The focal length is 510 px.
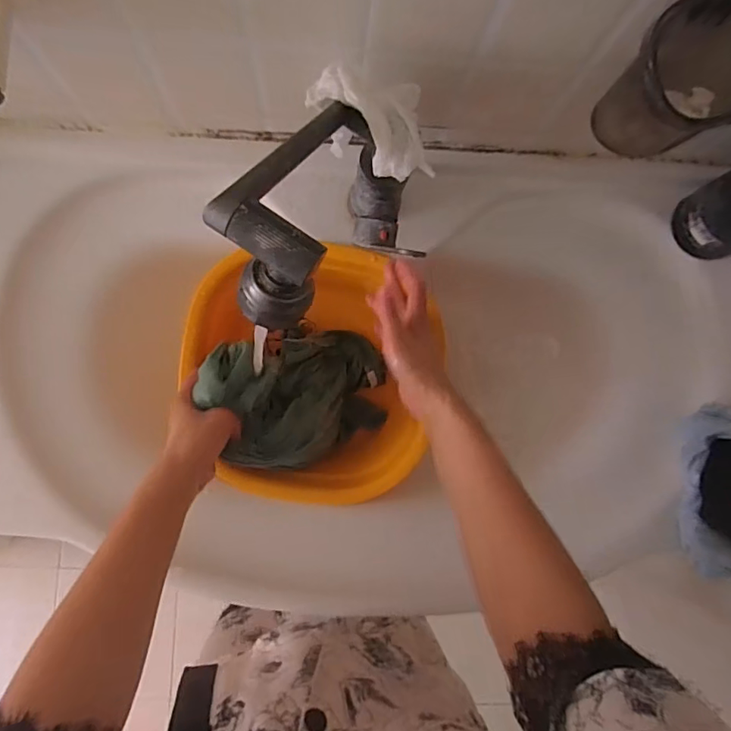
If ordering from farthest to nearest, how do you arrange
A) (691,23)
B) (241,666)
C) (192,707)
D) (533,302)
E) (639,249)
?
(533,302)
(639,249)
(241,666)
(192,707)
(691,23)

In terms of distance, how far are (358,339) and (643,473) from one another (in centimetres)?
35.4

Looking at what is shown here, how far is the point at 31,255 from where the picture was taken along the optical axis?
0.520 metres

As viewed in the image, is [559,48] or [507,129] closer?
[559,48]

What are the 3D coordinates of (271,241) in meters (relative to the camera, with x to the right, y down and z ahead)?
(-0.052, -0.069, 0.275)

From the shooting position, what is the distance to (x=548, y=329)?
65.7 centimetres

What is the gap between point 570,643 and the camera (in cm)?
35.1

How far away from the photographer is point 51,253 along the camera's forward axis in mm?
530

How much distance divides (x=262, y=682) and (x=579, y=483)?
0.426 m

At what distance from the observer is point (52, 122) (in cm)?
50.3

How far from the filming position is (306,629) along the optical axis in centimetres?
50.7

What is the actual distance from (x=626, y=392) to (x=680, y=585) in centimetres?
28.5

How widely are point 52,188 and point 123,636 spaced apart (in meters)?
0.443

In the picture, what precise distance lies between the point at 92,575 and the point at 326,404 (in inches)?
10.58

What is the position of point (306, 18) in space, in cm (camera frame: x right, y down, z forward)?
(-4.7, -27.3, 38.9)

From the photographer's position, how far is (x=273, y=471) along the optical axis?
562 millimetres

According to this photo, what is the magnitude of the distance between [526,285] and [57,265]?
55.3 cm

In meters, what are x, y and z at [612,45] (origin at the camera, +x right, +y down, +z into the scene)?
(0.189, -0.247, 0.395)

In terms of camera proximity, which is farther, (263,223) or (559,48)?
(559,48)

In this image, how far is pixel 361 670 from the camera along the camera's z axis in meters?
0.462

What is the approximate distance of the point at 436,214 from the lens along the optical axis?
59.6 cm

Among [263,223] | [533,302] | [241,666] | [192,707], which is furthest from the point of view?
[533,302]

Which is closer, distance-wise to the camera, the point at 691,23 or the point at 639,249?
the point at 691,23
